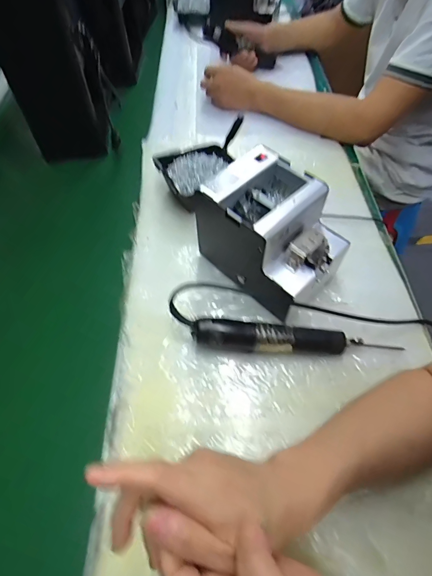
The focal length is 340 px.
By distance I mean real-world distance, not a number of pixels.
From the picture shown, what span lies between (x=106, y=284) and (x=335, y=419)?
22.17 inches

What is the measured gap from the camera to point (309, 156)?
0.679 meters

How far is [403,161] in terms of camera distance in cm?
84.6

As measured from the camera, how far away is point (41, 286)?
73.0 cm

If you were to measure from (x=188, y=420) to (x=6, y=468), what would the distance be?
472 millimetres

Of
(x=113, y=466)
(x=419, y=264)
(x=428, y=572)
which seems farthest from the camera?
(x=419, y=264)

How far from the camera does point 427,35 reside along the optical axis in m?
0.572

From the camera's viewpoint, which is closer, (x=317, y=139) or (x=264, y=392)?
(x=264, y=392)

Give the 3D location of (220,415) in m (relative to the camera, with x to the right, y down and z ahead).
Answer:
(0.005, 0.158, 0.417)

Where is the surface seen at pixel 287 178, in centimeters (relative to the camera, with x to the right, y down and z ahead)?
(10.1, -15.4, 47.2)

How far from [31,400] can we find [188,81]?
84.9 cm

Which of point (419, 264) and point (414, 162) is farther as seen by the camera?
point (419, 264)

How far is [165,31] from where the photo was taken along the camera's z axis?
3.693 feet

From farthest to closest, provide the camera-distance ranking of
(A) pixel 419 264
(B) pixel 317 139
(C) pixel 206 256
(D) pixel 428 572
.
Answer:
(A) pixel 419 264
(B) pixel 317 139
(C) pixel 206 256
(D) pixel 428 572

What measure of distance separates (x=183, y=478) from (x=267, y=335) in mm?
240

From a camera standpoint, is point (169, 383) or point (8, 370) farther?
point (8, 370)

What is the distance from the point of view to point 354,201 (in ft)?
1.994

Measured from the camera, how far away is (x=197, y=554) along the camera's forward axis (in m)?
0.205

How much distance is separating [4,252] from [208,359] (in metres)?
0.522

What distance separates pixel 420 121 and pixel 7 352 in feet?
3.417

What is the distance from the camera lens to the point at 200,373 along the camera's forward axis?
445 mm

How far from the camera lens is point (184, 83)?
2.822 ft

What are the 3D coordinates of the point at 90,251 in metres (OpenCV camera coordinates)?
(-0.269, -0.080, 0.724)
